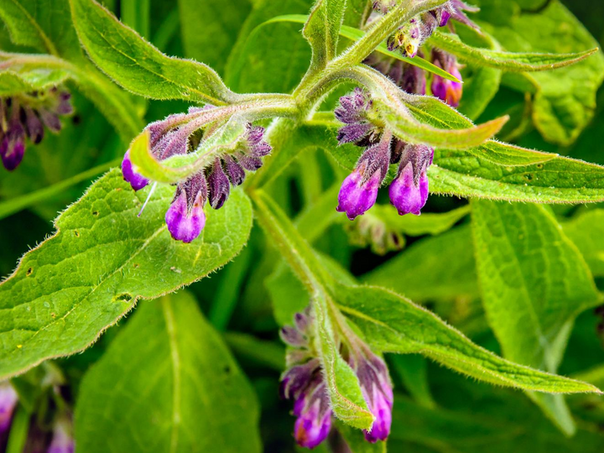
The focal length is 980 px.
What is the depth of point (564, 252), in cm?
22.9
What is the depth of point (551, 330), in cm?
24.9
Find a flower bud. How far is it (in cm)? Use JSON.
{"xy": [365, 179], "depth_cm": 16.7}
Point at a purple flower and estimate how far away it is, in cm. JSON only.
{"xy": [374, 391], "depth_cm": 19.5}
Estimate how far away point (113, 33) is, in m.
0.179
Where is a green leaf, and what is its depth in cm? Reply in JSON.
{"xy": [86, 281], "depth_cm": 17.1}
